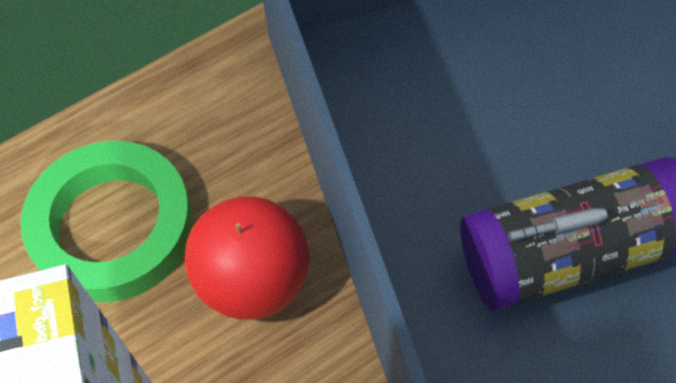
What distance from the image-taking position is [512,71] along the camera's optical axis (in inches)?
27.87

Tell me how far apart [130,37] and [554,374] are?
1.279 metres

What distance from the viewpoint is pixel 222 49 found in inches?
28.93

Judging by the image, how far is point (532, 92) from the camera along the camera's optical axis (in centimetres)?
69.8

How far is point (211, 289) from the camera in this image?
57.7 centimetres

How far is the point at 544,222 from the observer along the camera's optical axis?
57.5 centimetres

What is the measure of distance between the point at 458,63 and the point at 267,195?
179mm

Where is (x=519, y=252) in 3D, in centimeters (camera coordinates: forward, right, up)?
(56.9, 11.1, -3.7)

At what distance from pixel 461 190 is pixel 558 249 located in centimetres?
10.7

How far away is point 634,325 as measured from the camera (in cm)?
60.8

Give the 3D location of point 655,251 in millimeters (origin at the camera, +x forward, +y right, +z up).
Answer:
(588, 201, -38)

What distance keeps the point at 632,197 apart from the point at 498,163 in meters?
0.115

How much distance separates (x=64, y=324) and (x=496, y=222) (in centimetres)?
32.0

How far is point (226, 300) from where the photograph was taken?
577mm

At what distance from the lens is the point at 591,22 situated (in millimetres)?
728

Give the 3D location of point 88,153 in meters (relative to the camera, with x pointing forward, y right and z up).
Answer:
(0.665, -0.177, 0.027)

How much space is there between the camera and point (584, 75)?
2.310 ft
